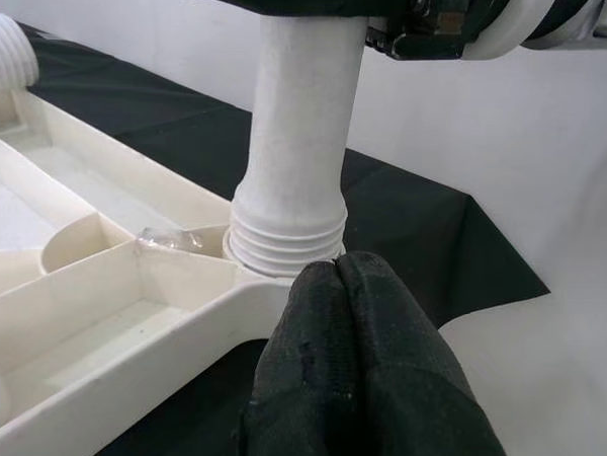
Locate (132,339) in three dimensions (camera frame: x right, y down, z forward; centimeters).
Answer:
(-7.6, 5.0, 18.4)

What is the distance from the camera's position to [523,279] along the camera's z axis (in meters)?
0.35

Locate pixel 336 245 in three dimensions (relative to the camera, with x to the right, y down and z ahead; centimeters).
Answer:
(1.5, 0.8, 18.3)

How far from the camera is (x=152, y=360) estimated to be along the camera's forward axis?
0.472 feet

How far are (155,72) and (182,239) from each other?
0.47m

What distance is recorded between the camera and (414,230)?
0.32 m

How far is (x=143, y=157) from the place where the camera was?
0.872 ft

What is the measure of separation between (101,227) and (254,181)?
0.09 m

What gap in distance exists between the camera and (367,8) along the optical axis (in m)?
0.12

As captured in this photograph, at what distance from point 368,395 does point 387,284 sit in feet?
0.07

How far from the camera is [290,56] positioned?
0.14 meters

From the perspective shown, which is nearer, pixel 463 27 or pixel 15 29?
pixel 463 27

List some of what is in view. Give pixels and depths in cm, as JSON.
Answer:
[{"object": "corner socket", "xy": [287, 255], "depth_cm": 17.2}]

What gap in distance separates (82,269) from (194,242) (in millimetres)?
47

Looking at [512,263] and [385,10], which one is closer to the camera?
[385,10]

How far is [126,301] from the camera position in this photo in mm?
196

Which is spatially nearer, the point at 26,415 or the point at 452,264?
the point at 26,415

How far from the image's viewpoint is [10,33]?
1.038 ft
